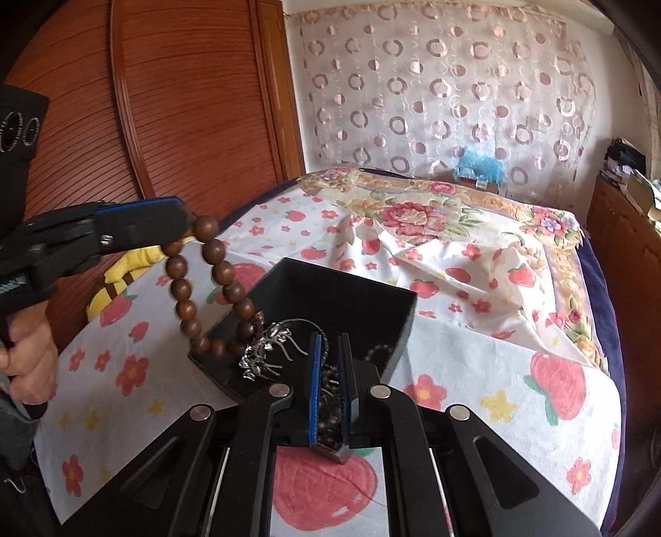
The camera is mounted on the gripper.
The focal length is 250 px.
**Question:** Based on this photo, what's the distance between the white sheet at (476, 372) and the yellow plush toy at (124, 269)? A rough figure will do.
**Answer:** 738 millimeters

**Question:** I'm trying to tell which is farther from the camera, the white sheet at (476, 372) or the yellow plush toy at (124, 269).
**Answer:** the yellow plush toy

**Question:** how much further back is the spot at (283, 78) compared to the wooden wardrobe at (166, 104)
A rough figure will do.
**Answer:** 986 millimeters

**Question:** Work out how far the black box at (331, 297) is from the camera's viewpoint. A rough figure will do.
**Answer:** 222 millimeters

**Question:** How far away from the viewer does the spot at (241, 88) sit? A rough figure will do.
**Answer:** 860 millimeters

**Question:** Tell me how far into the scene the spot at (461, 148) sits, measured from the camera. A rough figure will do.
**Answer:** 1501 millimeters

